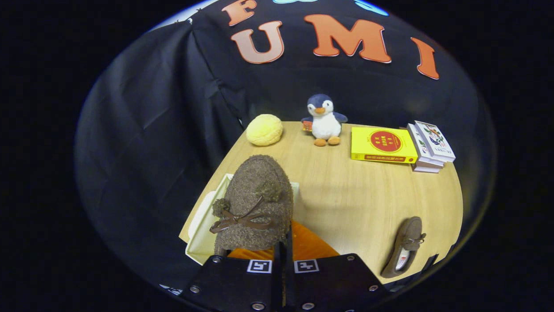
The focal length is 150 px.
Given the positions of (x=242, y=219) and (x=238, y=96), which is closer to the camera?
(x=242, y=219)

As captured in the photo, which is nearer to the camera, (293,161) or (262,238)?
(262,238)

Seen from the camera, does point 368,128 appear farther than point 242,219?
Yes

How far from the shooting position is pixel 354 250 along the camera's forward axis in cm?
26.0

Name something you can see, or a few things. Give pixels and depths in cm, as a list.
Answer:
- wooden table (349, 201): 37.5 cm
- brown shoe (256, 205): 11.5 cm
- open storage box (199, 227): 25.0 cm

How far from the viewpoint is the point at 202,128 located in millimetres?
921

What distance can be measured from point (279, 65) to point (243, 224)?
2.663 feet

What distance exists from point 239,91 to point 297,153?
68.4cm

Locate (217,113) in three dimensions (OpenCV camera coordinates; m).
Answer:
(-0.428, -0.355, 0.952)

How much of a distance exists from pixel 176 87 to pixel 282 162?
87.4 cm

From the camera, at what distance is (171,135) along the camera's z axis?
2.352 feet

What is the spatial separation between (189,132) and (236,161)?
514 millimetres

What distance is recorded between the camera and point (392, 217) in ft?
0.94

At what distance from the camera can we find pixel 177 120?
746 mm

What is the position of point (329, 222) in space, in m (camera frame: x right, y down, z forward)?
(0.143, 0.209, 0.346)

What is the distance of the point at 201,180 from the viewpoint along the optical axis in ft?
3.12

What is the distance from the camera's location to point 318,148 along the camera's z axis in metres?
0.57

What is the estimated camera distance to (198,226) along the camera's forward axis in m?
0.25
